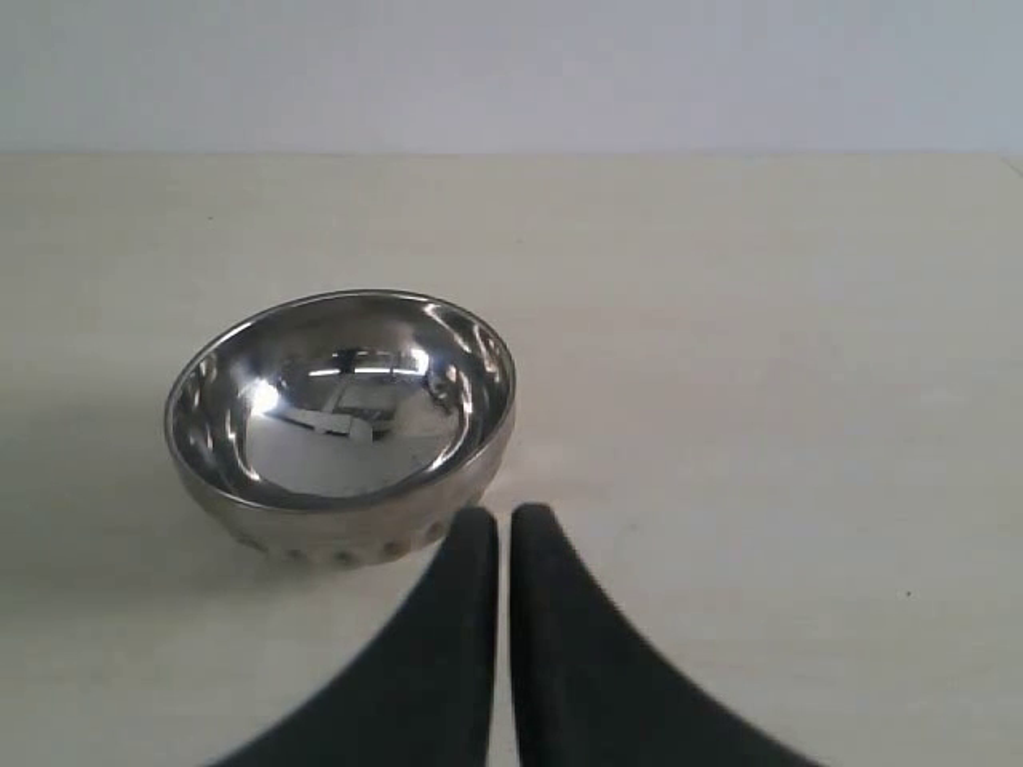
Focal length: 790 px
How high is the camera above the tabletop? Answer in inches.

10.5

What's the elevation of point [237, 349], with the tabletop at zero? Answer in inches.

2.5

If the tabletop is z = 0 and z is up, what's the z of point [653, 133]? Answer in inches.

0.7

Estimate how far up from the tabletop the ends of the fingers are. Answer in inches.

6.6

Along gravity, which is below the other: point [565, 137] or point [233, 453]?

point [565, 137]

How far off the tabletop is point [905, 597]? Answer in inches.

0.0

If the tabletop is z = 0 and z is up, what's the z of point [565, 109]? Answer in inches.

1.6

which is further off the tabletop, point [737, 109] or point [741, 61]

point [741, 61]

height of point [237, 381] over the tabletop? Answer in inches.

2.2

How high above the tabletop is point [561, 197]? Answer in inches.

0.0

